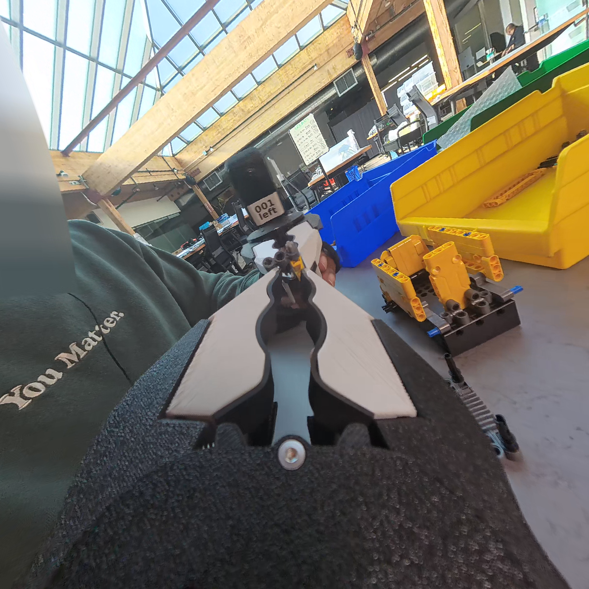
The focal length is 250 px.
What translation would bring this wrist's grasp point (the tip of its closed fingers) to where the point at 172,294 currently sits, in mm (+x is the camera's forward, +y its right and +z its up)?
(249, -199, -14)

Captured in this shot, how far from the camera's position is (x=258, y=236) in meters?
0.273

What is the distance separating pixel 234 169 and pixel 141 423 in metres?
0.263

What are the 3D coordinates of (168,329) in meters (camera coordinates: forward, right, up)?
(0.319, -0.163, -0.045)

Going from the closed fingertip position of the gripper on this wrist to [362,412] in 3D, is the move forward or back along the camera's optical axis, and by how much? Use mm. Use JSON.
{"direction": "back", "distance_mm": 89}

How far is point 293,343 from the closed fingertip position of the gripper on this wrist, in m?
0.212

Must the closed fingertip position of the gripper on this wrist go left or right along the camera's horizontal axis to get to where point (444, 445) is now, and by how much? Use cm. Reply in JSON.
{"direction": "right", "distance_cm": 3.4}

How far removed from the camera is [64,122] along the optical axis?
4.478m

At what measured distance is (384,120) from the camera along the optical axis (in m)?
4.231

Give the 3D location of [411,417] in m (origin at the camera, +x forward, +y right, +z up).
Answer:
(0.063, 0.030, -0.031)

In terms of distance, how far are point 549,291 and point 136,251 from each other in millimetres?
486

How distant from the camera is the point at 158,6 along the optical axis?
4166 mm

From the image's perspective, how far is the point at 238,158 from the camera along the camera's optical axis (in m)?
0.261

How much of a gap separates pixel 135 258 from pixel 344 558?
40.3cm

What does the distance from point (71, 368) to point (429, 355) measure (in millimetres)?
311

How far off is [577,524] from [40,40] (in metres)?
6.276

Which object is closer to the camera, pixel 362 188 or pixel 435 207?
pixel 435 207

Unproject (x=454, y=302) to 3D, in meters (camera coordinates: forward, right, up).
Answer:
(0.191, 0.124, -0.007)

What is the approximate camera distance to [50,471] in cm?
17.3

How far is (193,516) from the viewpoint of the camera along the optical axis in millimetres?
43

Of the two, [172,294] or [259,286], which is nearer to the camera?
[259,286]

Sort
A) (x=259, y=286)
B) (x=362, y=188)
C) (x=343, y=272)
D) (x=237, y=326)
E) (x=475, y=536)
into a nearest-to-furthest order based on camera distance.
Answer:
(x=475, y=536)
(x=237, y=326)
(x=259, y=286)
(x=343, y=272)
(x=362, y=188)

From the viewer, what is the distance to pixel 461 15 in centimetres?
474.7

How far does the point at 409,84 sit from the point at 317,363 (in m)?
5.685

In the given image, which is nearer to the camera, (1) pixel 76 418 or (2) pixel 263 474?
(2) pixel 263 474

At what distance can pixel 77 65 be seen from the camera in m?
4.040

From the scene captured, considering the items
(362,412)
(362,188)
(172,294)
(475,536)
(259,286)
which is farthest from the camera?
(362,188)
